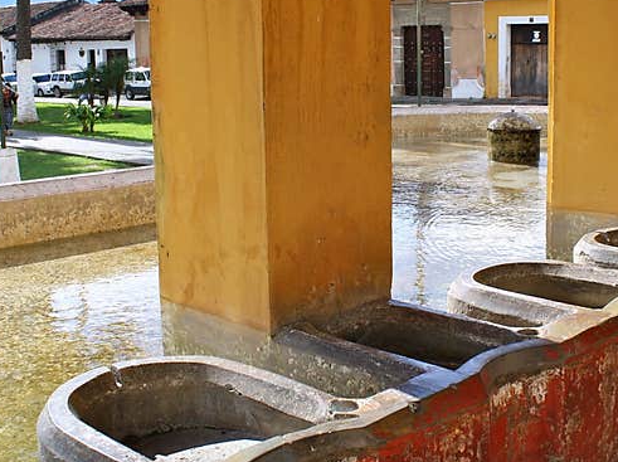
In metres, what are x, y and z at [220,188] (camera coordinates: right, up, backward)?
(-0.42, 0.20, -4.67)

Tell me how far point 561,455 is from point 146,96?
31578 millimetres

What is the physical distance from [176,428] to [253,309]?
33.2 inches

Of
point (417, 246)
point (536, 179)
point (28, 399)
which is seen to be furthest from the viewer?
point (536, 179)

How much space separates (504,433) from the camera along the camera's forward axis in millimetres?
3152

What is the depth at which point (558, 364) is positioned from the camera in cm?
329

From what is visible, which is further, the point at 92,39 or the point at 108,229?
the point at 92,39

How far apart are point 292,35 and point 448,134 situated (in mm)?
14897

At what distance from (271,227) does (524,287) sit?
1.74m

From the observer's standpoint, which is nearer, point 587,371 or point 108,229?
point 587,371

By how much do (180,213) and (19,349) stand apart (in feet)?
6.09

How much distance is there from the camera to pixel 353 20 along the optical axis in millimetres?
4709

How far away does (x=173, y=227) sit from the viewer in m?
5.03

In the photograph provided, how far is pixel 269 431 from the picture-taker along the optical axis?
144 inches

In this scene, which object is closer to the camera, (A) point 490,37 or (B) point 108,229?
(B) point 108,229

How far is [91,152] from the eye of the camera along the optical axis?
15.1 m

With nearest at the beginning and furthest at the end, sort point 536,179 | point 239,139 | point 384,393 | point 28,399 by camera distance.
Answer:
1. point 384,393
2. point 239,139
3. point 28,399
4. point 536,179

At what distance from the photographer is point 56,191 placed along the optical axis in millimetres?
9446

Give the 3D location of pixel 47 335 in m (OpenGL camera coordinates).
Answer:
(-1.70, -0.68, -6.43)

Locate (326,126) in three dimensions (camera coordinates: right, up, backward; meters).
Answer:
(0.08, 0.50, -4.66)

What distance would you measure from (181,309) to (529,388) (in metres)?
2.33

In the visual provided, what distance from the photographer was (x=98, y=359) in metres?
5.91

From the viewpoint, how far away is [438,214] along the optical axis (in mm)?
10170
